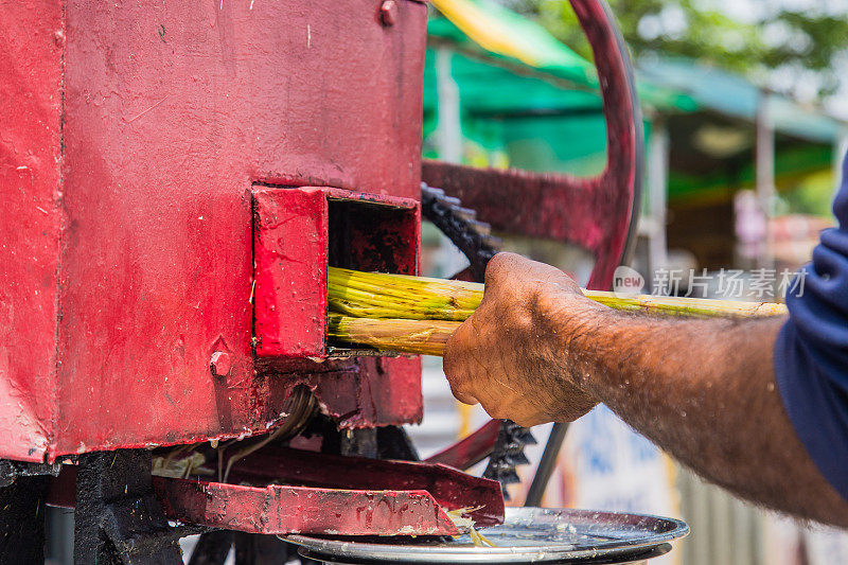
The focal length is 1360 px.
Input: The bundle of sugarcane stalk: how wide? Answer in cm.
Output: 6.3
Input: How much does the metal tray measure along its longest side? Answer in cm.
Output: 31.4
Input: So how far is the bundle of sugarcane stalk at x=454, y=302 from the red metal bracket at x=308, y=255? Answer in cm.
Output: 12.9
